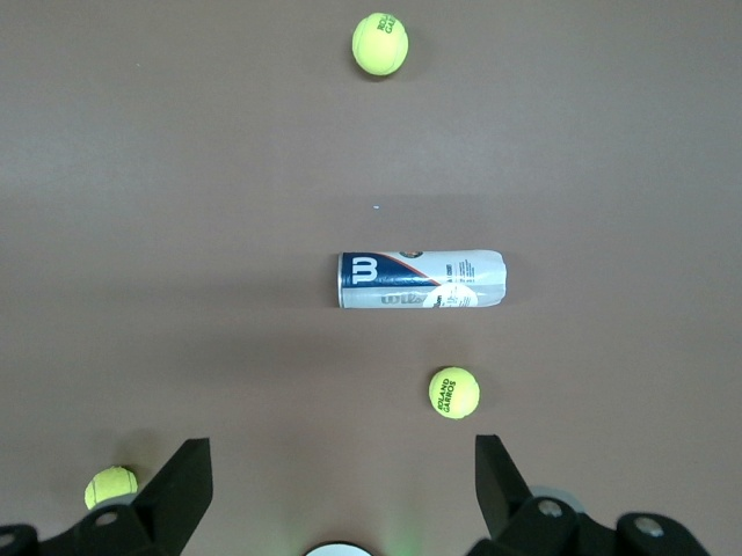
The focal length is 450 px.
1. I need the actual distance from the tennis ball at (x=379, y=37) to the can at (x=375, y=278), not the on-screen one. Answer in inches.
Around 11.2 inches
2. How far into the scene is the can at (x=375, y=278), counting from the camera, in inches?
Around 21.9 inches
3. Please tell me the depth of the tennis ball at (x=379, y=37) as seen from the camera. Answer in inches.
Around 20.6 inches
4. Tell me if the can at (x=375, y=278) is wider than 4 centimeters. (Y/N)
Y
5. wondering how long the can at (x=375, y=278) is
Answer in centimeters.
Around 21.0 centimeters
